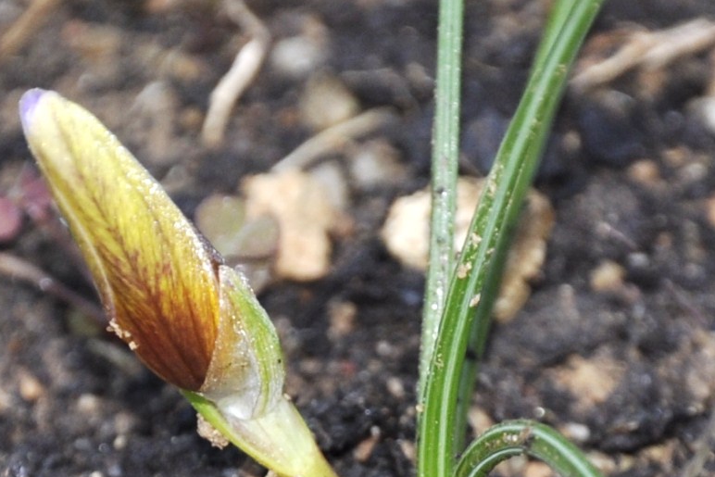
distance the dry twig near [236, 70] to the romulea bulbocodium plant near [186, 312] (cm)	6
